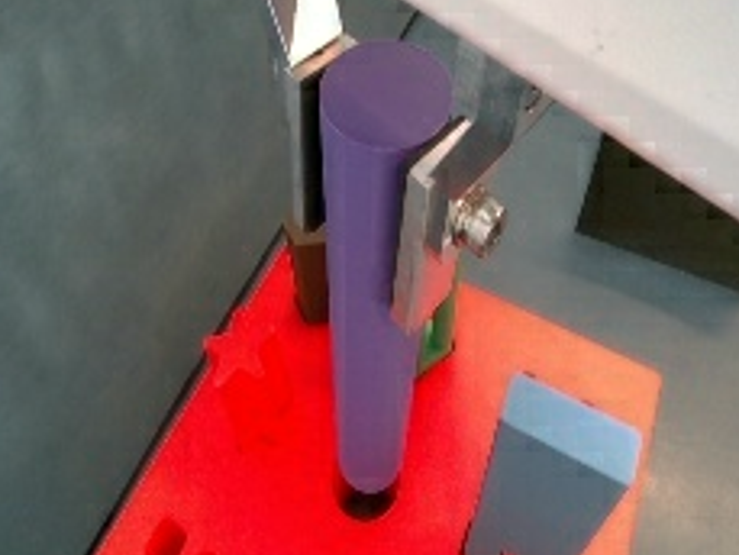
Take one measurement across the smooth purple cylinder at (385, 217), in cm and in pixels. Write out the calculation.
Physical size ≈ 15.1 cm
Edges: (385, 43), (385, 488)
Apparent size = 488 - 43 = 445 px
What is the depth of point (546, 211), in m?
0.396
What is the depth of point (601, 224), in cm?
37.0
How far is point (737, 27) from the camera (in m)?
0.055
